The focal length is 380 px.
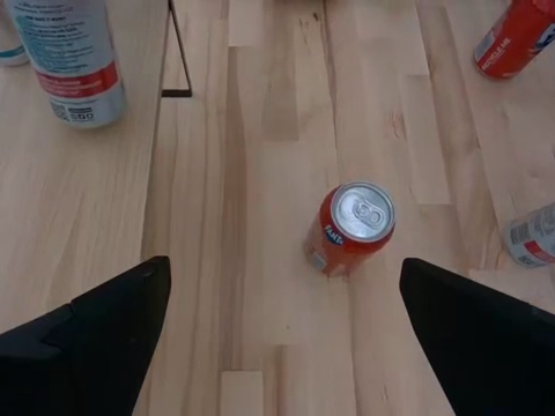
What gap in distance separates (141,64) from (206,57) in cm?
20.8

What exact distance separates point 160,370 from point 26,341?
0.356 meters

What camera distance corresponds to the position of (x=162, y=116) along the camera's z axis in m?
0.479

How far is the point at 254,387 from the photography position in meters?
0.373

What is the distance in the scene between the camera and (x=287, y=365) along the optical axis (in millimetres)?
383

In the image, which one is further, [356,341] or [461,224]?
[461,224]

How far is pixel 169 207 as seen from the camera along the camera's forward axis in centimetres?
43.5

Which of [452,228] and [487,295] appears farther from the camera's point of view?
[452,228]

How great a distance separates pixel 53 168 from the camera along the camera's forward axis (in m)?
0.286

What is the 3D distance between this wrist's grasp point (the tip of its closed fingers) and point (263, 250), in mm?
316

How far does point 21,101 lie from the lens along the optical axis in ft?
1.003

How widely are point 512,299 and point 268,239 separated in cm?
35.4

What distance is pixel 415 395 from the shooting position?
38.2 centimetres

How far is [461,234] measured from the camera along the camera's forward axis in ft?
1.471

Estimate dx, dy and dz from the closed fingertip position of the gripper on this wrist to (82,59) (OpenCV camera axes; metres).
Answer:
(-0.134, -0.120, 0.133)

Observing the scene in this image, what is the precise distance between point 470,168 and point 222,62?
0.352 m

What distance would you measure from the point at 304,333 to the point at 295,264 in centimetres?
7.5

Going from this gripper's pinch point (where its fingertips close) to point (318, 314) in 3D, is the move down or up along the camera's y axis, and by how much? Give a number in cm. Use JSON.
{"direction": "down", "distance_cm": 9.5}

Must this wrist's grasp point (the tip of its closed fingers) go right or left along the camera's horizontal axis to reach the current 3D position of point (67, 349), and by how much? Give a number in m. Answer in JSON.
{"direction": "left", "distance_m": 0.036}

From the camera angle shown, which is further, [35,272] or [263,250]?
[263,250]

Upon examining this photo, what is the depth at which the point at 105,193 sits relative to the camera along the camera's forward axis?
28.2 centimetres

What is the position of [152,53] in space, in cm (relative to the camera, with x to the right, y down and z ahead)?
(-11.3, -13.9, 33.1)

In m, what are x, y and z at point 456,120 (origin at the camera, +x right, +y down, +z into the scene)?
(0.234, -0.115, 0.505)

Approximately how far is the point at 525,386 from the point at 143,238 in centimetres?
25.2

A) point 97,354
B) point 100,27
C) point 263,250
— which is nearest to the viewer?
point 97,354

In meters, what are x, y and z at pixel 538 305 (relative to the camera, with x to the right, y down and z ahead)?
(0.286, 0.108, 0.424)

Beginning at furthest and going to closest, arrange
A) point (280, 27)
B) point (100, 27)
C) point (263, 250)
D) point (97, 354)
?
point (280, 27) → point (263, 250) → point (100, 27) → point (97, 354)
